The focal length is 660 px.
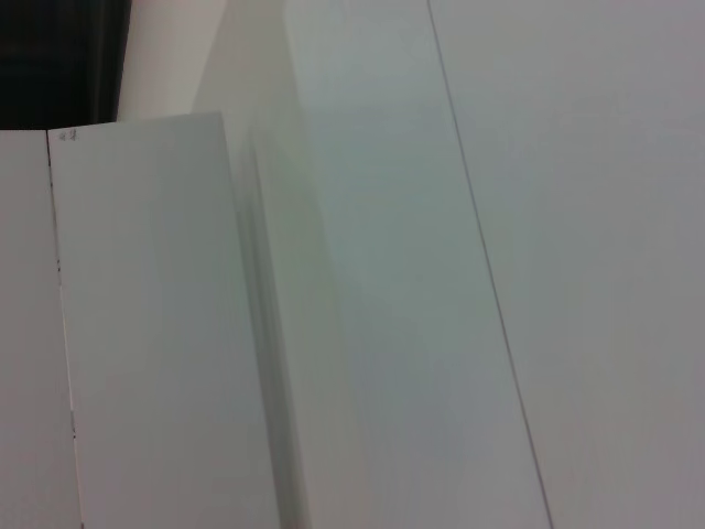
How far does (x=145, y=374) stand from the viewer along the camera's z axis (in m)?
1.38

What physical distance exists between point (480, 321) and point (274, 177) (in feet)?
2.24

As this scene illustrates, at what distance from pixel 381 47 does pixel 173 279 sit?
81.1 centimetres

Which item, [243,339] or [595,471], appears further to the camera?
[243,339]

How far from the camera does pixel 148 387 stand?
1.37m

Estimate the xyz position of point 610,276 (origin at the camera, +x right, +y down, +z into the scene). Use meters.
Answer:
(0.188, 0.007, 0.504)

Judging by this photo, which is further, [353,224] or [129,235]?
[129,235]

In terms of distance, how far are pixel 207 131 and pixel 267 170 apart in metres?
0.29

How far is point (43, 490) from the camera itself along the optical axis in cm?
130.6

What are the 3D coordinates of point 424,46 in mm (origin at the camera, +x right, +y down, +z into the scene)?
(69, -233, 710)

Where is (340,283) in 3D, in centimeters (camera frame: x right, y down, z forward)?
(-2.8, 2.5, 98.1)

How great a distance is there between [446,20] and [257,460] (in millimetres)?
990

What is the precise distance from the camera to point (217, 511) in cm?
133.6

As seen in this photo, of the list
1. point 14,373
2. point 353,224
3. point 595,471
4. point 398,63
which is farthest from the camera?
point 14,373

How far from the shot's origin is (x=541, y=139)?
0.56 meters

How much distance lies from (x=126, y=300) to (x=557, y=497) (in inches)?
42.05

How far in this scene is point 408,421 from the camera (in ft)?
2.69

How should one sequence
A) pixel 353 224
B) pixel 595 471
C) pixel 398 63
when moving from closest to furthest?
pixel 595 471, pixel 398 63, pixel 353 224

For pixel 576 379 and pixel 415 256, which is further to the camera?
pixel 415 256

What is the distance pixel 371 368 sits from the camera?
90.6cm

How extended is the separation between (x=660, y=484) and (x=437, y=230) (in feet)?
1.09

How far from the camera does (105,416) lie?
1.35 m

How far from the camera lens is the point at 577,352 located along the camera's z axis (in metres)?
0.54
